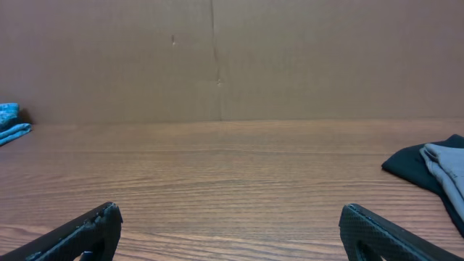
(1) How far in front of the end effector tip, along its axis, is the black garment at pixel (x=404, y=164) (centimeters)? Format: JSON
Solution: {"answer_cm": 26.6}
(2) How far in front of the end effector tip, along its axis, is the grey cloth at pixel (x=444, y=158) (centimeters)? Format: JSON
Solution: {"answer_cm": 24.0}
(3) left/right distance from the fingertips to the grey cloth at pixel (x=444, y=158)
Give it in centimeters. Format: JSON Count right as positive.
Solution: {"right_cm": 33.0}
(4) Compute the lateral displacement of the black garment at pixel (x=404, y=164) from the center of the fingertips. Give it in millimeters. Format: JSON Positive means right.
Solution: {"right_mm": 295}
